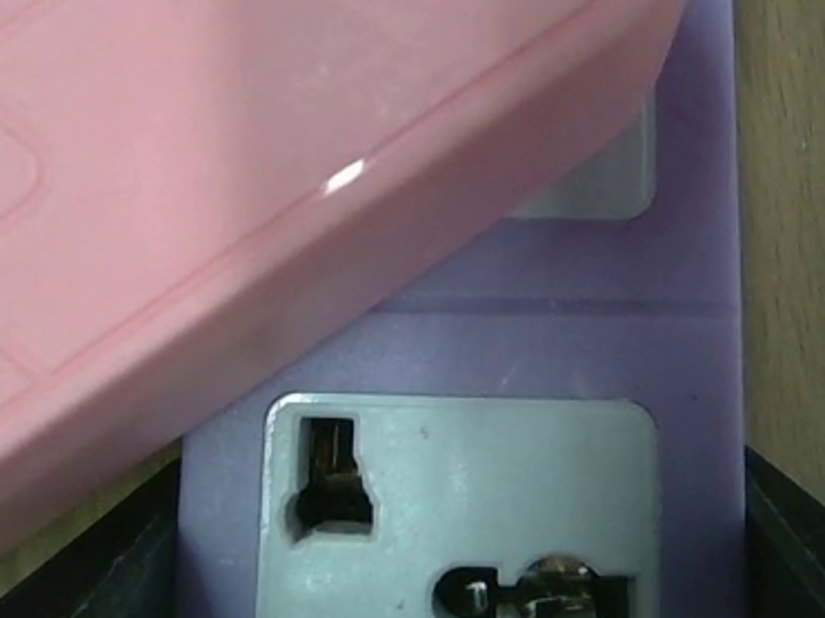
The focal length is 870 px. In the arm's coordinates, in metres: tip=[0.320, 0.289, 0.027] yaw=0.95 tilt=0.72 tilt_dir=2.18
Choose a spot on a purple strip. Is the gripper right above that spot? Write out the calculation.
Purple strip: pixel (472, 334)
Where the gripper would land: (457, 500)
Offset right in the image ≈ -0.005 m
Offset up in the image ≈ 0.017 m
Image right, in the arm's axes = (cos(yaw), sin(yaw)) = (cos(0.95), sin(0.95)) = (0.582, 0.813)
Image up, in the arm's axes = (-sin(yaw), cos(yaw)) = (-0.813, 0.582)
Move = offset right * image right + offset up * image up = -0.005 * (0.582, 0.813) + 0.017 * (-0.813, 0.582) = (-0.017, 0.006) m
New position = tip + move = (0.320, 0.289) + (-0.017, 0.006) = (0.303, 0.295) m
Length of the move = sqrt((-0.017)^2 + 0.006^2) = 0.018 m
Lined up (within 0.02 m)? 0.018 < 0.02, so yes
